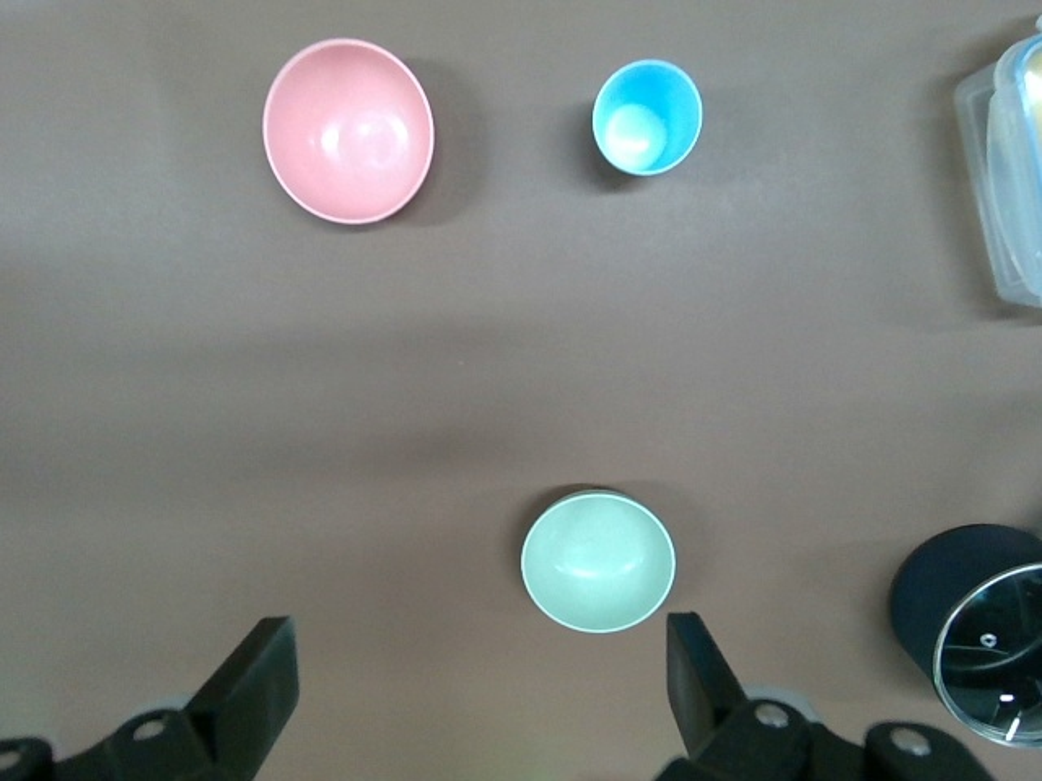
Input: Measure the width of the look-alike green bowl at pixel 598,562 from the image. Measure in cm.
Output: about 13.4 centimetres
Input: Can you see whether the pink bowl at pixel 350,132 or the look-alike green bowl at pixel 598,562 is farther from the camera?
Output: the look-alike green bowl
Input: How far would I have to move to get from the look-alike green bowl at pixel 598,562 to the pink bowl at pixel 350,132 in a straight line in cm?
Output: about 44.7 centimetres
